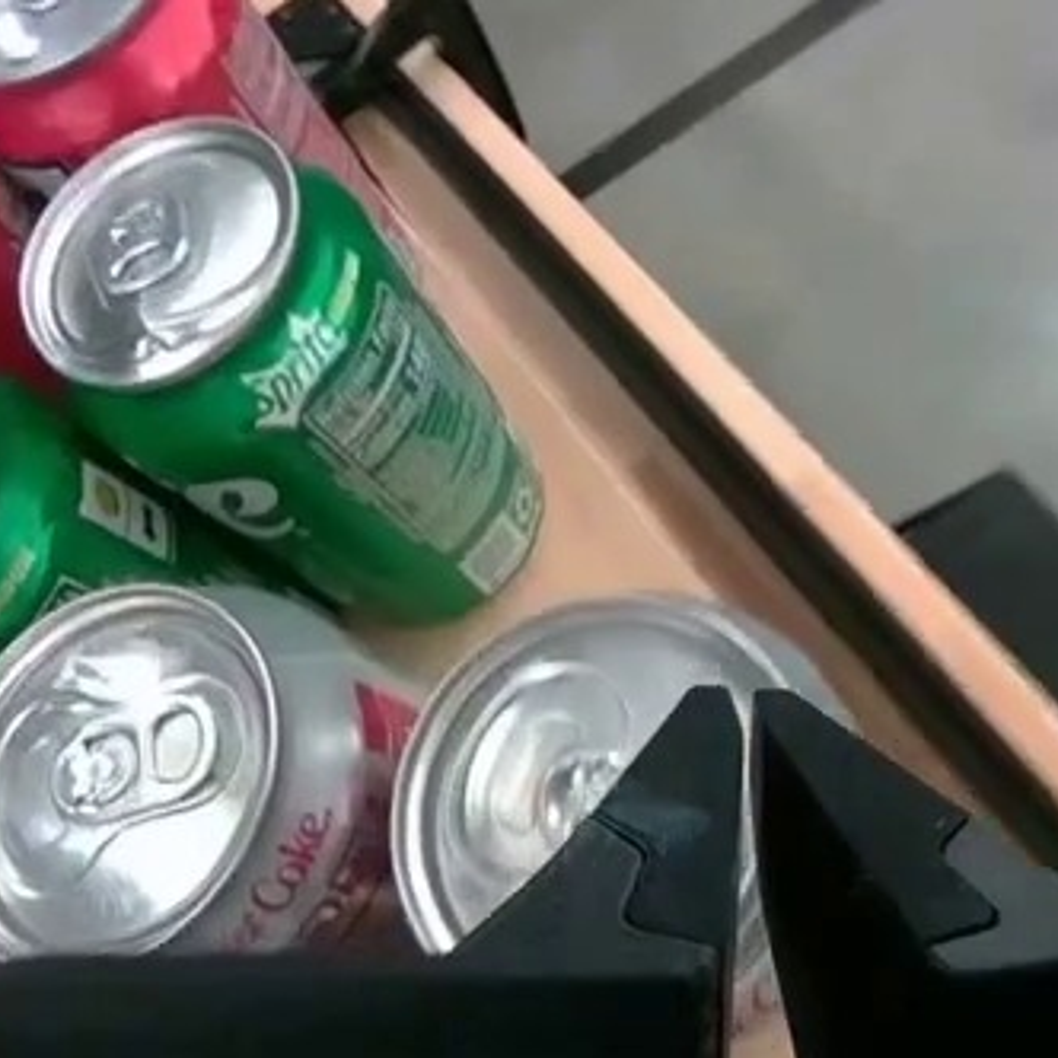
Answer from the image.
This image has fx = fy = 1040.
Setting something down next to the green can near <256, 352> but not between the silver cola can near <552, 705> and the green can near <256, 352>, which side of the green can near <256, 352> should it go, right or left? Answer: Left
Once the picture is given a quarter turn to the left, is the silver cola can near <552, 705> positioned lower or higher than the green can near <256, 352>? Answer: Higher
